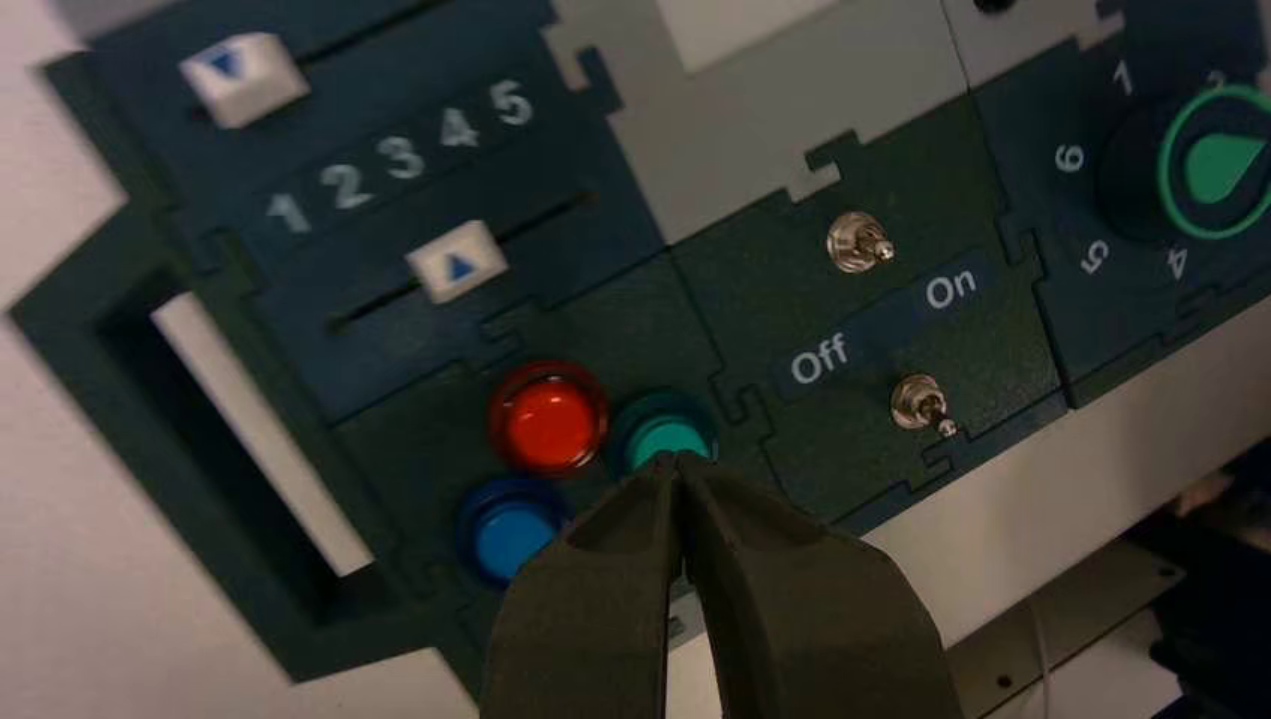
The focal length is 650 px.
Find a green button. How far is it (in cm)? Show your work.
Position in the image: (669, 433)
Endpoints: (627, 445), (701, 434)
Apparent size = √((701 - 627)² + (445 - 434)²) = 75 px
Physical size ≈ 2.0 cm
Distance = focal length · physical size / apparent size = 650 · 2.0 / 75 = 17.3 cm
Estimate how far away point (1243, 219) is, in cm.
18.5
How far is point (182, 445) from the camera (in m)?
0.161
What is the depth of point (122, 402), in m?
0.155
